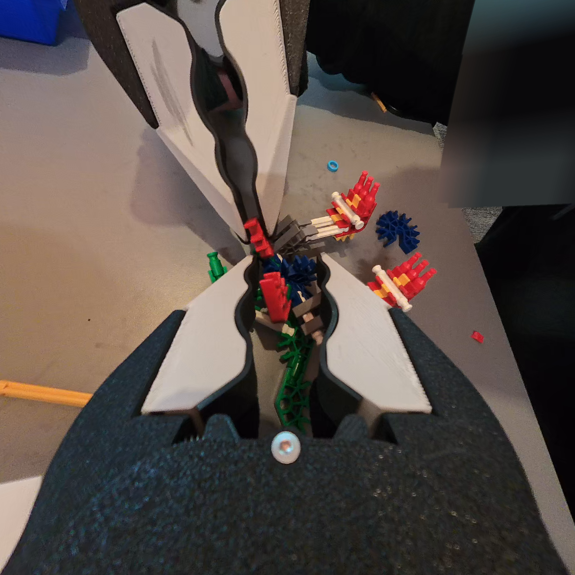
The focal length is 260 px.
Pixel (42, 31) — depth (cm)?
17.4 cm.

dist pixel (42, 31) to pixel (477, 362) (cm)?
38.7 cm.

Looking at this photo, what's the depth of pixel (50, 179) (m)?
0.155 m.

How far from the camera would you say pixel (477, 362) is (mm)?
194 mm.

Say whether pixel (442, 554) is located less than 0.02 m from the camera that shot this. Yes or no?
No.

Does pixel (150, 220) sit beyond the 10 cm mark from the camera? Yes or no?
Yes.

